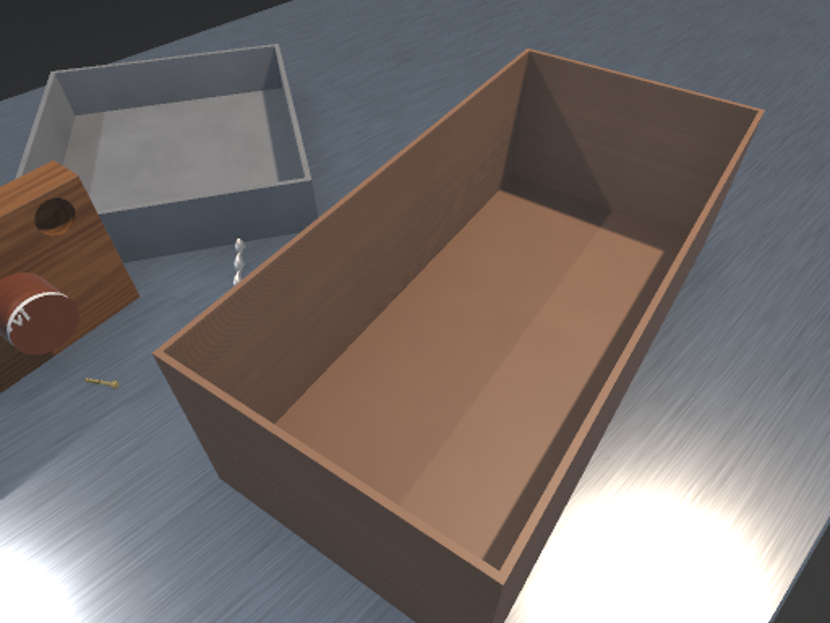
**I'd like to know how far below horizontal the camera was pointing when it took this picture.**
47°.

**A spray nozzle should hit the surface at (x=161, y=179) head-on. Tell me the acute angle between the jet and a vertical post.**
0°.

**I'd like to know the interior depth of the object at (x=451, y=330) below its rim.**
121 mm.

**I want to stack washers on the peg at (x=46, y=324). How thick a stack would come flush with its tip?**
34 mm.

